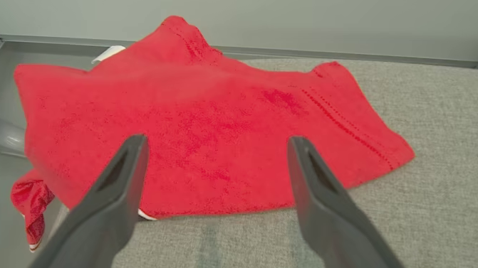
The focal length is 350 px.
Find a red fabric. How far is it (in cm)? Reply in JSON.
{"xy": [217, 110], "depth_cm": 22.0}
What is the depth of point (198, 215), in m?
0.199
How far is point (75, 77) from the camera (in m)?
0.242
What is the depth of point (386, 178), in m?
0.192
